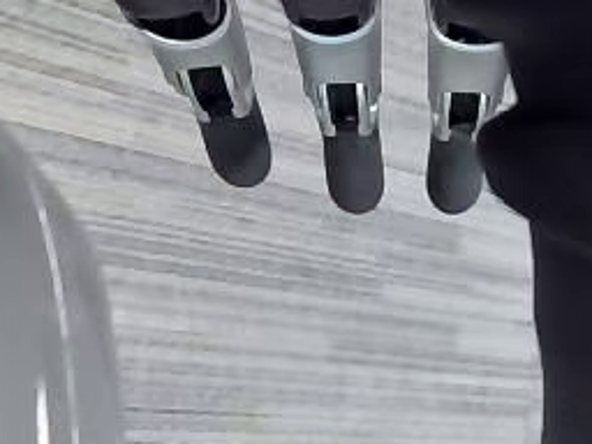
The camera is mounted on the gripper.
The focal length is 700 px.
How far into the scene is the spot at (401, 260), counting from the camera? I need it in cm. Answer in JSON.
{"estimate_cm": 69.9}

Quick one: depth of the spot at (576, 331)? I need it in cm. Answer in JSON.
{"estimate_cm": 6.6}

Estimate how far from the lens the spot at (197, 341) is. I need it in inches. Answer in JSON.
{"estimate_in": 24.3}

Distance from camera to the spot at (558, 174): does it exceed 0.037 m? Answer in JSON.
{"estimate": true}

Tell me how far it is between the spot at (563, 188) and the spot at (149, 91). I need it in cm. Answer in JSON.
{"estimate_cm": 60.2}

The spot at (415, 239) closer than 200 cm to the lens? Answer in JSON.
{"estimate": true}

